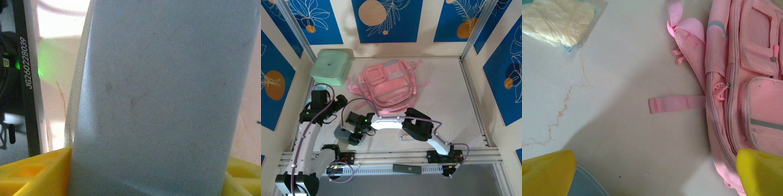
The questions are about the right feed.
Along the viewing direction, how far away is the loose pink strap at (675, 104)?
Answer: 12 inches
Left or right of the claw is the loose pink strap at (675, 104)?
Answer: right
